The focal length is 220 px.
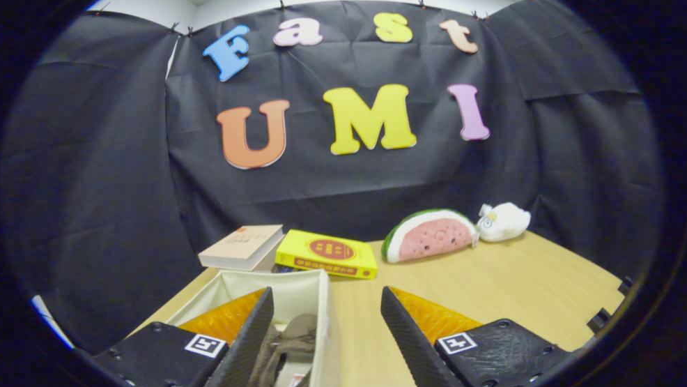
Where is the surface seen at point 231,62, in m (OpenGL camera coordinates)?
(-0.534, 0.735, -0.807)

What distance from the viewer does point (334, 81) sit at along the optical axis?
847 mm

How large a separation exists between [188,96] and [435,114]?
1.159m

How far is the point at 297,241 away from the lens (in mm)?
614

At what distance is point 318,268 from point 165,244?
744 millimetres

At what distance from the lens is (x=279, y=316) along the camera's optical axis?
326 mm

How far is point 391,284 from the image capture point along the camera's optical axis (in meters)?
0.508

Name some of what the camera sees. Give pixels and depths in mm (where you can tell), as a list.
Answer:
- wooden table (507, 287): 378 mm
- watermelon-slice plush (430, 237): 594 mm
- small white plush toy (503, 222): 592 mm
- open white storage box (323, 314)
- tan book (242, 246): 561 mm
- brownish shoe (287, 348)

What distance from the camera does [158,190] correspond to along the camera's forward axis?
2.429 feet

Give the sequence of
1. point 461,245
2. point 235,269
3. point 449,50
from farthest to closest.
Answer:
1. point 449,50
2. point 461,245
3. point 235,269

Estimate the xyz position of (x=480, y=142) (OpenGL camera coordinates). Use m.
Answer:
(0.642, 0.269, -0.881)

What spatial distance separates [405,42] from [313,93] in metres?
0.564

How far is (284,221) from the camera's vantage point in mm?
916

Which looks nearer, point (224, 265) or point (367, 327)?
point (367, 327)

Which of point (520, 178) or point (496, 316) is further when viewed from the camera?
point (520, 178)

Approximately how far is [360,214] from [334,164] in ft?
0.831

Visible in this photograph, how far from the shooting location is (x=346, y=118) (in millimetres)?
872

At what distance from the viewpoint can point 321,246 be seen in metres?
0.614
